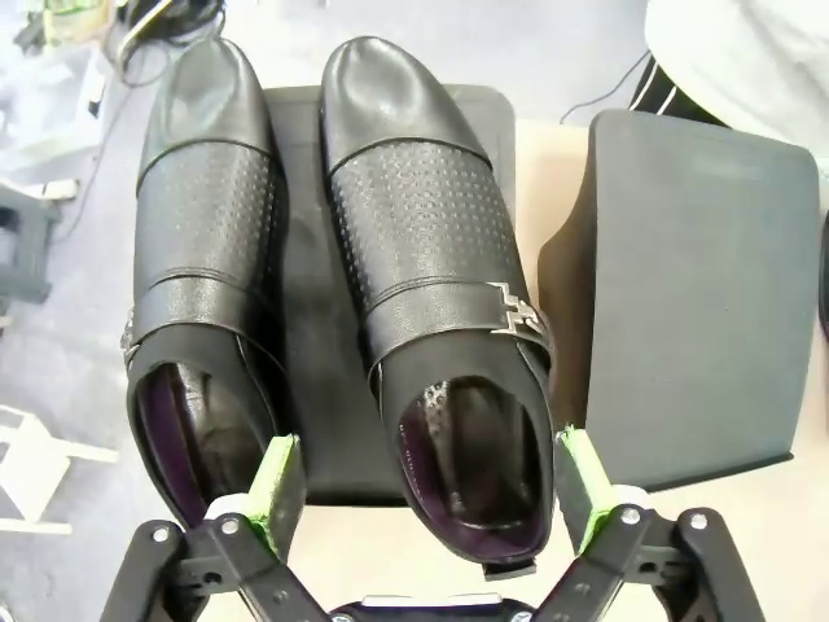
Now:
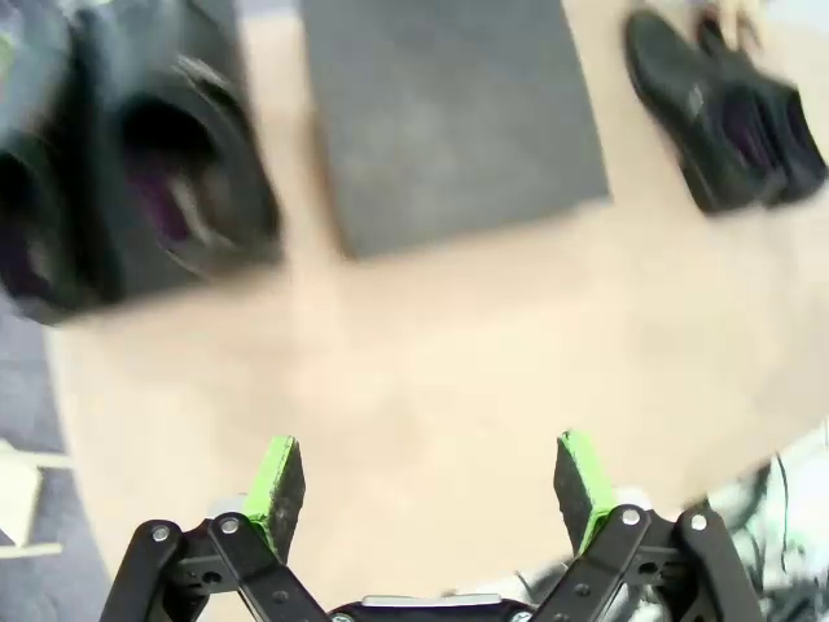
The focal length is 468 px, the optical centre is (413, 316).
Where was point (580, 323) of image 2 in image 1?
hidden
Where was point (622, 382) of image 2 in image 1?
hidden
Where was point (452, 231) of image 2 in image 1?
[670, 479]
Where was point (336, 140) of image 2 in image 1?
[601, 376]
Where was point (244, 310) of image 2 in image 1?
hidden
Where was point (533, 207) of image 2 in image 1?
[735, 460]
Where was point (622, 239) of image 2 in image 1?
[772, 464]
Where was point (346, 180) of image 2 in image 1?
[598, 421]
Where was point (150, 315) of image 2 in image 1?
hidden
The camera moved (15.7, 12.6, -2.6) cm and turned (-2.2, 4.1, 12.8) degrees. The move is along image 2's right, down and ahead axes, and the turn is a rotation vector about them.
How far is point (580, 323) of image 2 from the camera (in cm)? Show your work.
In image 1: hidden, so can't triangulate
Estimated depth ≈ 39.6 cm
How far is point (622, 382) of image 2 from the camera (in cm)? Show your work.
In image 1: hidden, so can't triangulate
Estimated depth ≈ 39.6 cm
